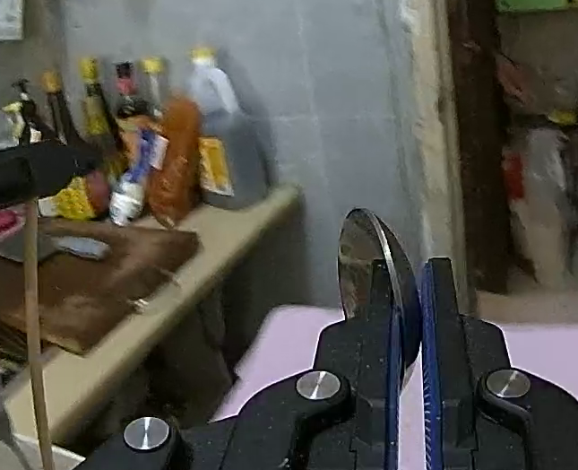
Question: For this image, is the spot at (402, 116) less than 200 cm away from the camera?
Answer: Yes

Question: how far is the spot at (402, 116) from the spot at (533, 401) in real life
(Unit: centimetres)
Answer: 75.6

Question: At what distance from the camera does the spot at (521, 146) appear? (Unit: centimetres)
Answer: 159.0

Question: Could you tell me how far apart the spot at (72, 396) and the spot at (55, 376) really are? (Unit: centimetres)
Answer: 4.7

